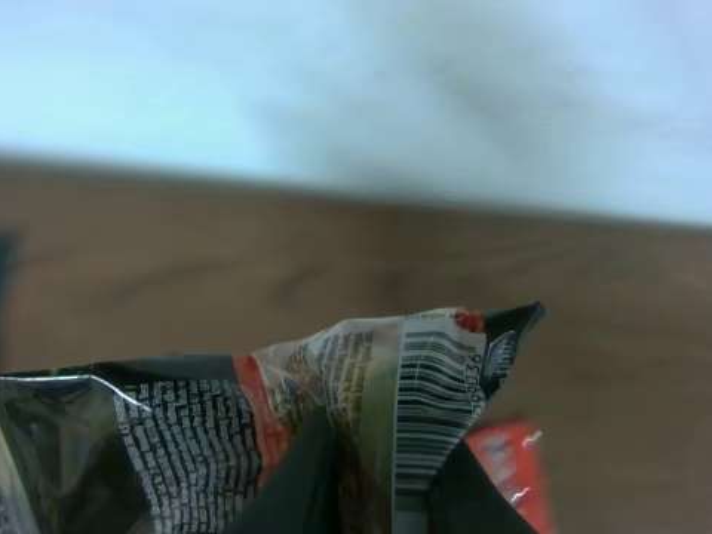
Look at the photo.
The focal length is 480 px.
3D dist pixel (x=668, y=22) to the crinkled foil packet @ (x=346, y=387) (centimeters): 31
depth diff pixel (x=559, y=374) - pixel (x=279, y=61) (centimeters): 10
lens-to-pixel (x=700, y=491) distance (centimeters): 40
straight-line distance pixel (x=700, y=491) to pixel (x=407, y=368) (centimeters): 47
d_depth(pixel (x=668, y=22), pixel (x=419, y=465)) (centimeters): 21
